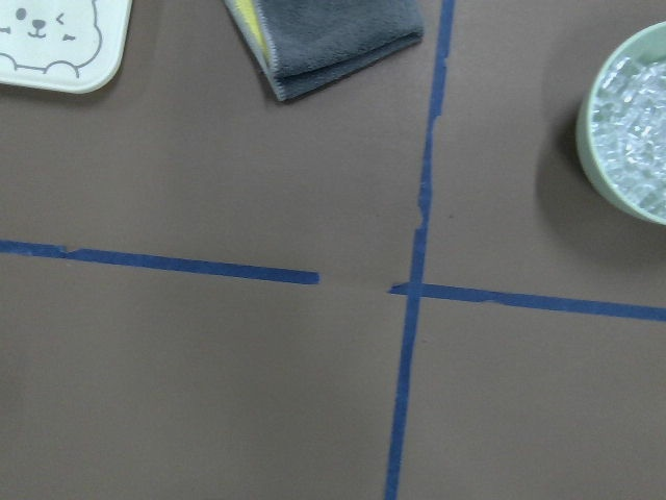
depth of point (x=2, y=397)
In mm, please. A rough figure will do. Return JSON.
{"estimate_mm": 362}
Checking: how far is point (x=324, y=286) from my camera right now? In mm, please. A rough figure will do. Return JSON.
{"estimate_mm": 362}
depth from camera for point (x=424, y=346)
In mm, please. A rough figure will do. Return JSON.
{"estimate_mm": 359}
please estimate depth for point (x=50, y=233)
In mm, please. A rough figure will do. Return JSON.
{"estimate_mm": 367}
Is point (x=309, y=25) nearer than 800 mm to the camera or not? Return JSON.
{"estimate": true}
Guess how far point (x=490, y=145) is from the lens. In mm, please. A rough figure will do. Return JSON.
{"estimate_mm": 364}
